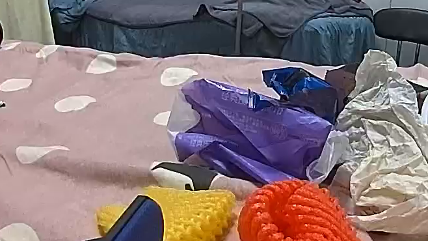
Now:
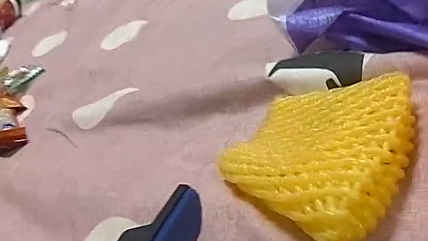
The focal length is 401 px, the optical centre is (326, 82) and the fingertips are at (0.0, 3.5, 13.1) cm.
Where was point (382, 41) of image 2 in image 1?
[235, 169]
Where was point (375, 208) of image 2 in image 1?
out of view
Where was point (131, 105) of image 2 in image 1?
[59, 159]
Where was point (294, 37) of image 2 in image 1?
[178, 149]
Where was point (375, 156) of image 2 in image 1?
[178, 232]
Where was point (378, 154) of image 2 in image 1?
[181, 231]
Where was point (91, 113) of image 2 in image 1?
[29, 153]
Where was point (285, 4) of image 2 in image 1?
[180, 124]
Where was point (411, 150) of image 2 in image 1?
out of view
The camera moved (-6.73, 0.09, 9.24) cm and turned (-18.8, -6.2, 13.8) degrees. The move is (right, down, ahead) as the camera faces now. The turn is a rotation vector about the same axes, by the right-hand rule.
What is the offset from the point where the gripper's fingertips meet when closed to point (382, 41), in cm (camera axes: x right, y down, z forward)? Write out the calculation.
Match in image 1: (235, 169)
Lens distortion: small
With the camera's turn undone = (235, 169) rotated by (18.8, 6.2, -13.8) degrees = (288, 50)
Disparity in x = 288 − 382 = -94 px
Pixels from centre = 288 − 326 = -38 px
Depth = (focal length × move right − pixels from centre × move ahead) ÷ disparity = (401 × (-6.73) − (-38) × 9.24) ÷ (-94) = (-2698.73 − (-351.12)) ÷ (-94) = -2347.61 ÷ (-94) = 25.0 cm
Right of the camera = (x − centre x) × depth ÷ focal length = (382 − 326) × 25.0 ÷ 401 = 3.5 cm
Down from the camera = (y − centre y) × depth ÷ focal length = (41 − 82) × 25.0 ÷ 401 = -2.6 cm
From the fingertips = (right, down, depth) − fingertips = (3.5, -2.6, 25.0) − (0.0, 3.5, 13.1) = (3.5, -6.1, 11.9) cm
Between the fingers? no
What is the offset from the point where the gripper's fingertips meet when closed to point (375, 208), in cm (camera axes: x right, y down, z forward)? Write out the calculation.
Match in image 1: out of view, so can't triangulate
Depth ≈ 14.6 cm
Right of the camera ≈ 1.9 cm
Down from the camera ≈ 4.8 cm
From the fingertips = (right, down, depth) − fingertips = (1.9, 4.8, 14.6) − (0.0, 3.5, 13.1) = (1.9, 1.3, 1.5) cm
Between the fingers? maybe
